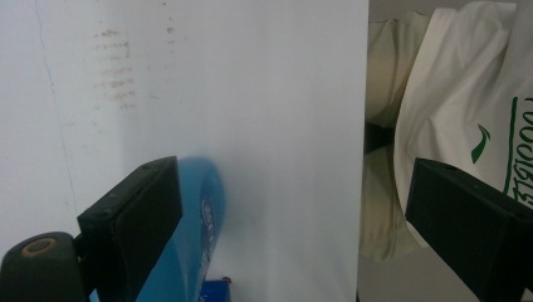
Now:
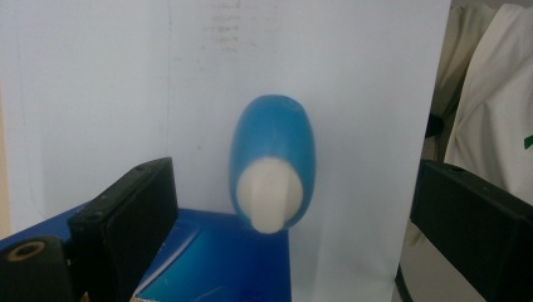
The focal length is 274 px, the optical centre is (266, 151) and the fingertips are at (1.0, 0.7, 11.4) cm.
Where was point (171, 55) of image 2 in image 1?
[61, 120]
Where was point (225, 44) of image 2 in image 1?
[122, 101]
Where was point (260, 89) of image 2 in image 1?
[170, 150]
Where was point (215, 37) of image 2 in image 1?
[109, 93]
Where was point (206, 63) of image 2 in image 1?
[104, 125]
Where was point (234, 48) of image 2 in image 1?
[132, 104]
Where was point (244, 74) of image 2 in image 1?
[150, 133]
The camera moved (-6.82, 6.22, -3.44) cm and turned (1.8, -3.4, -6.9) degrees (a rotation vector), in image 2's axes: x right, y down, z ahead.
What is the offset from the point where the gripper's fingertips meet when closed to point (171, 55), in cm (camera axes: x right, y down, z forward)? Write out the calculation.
Same point in image 1: (61, 120)
Lens distortion: small
Corrected for the turn = (61, 120) rotated by (-1.8, 3.4, 6.9) degrees = (90, 107)
Parallax in x = 90 - 171 = -81 px
Pixels from centre = 90 - 266 = -176 px
Depth = (focal length * move right - pixels from centre * move ahead) / parallax = (274 * (-6.82) - (-176) * (-3.44)) / (-81) = (-1868.68 - 605.44) / (-81) = -2474.12 / (-81) = 30.5 cm
Right of the camera = (x - centre x) * depth / focal length = (171 - 266) * 30.5 / 274 = -10.6 cm
Down from the camera = (y - centre y) * depth / focal length = (55 - 151) * 30.5 / 274 = -10.7 cm
From the fingertips = (right, down, depth) - fingertips = (-10.6, -10.7, 30.5) - (1.0, 0.7, 11.4) = (-11.6, -11.4, 19.1) cm
If I closed now, would that point be between the fingertips? no
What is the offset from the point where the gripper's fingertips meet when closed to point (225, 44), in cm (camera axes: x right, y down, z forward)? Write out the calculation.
Same point in image 1: (122, 101)
Lens distortion: small
Corrected for the turn = (122, 101) rotated by (-1.8, 3.4, 6.9) degrees = (149, 96)
Parallax in x = 149 - 225 = -76 px
Pixels from centre = 149 - 266 = -117 px
Depth = (focal length * move right - pixels from centre * move ahead) / parallax = (274 * (-6.82) - (-117) * (-3.44)) / (-76) = (-1868.68 - 402.48) / (-76) = -2271.16 / (-76) = 29.9 cm
Right of the camera = (x - centre x) * depth / focal length = (225 - 266) * 29.9 / 274 = -4.5 cm
Down from the camera = (y - centre y) * depth / focal length = (44 - 151) * 29.9 / 274 = -11.7 cm
From the fingertips = (right, down, depth) - fingertips = (-4.5, -11.7, 29.9) - (1.0, 0.7, 11.4) = (-5.5, -12.4, 18.5) cm
If I closed now, would that point be between the fingertips? no
